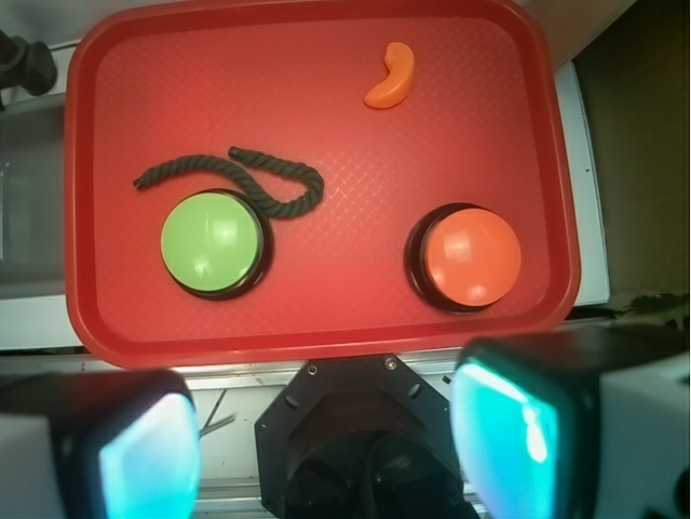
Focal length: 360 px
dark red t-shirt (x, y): Not found.
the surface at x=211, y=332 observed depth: 282 millimeters.
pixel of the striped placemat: Not found.
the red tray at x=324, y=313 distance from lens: 285 millimeters.
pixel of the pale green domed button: x=213, y=243
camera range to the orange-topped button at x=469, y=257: 254 millimeters.
